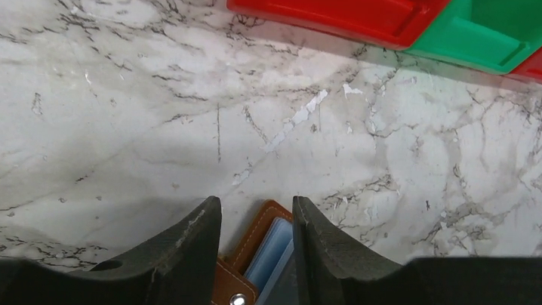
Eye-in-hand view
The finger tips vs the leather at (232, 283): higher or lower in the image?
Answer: Higher.
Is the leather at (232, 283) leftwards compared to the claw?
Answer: Yes.
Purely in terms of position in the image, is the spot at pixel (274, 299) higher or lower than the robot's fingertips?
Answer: Lower.
